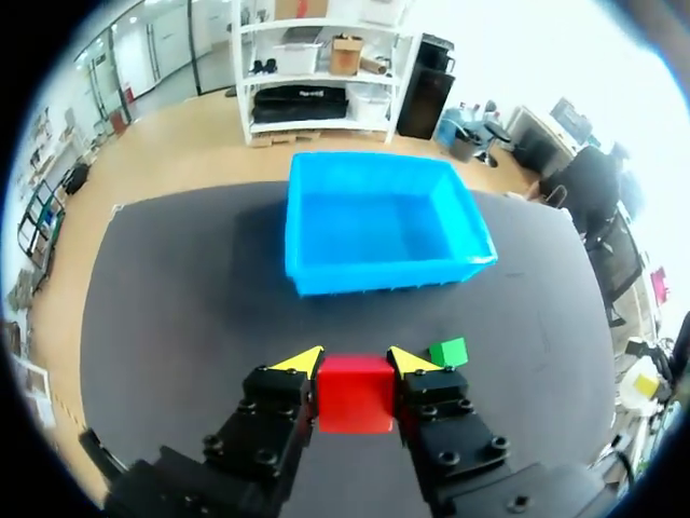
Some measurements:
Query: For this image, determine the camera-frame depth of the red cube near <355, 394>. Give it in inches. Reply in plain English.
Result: Close to 3.3 in.
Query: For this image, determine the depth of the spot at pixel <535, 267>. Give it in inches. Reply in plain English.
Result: Close to 12.8 in.
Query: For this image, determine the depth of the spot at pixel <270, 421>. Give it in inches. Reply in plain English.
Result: Close to 2.2 in.
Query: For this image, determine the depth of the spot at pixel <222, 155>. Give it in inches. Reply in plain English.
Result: Close to 53.0 in.
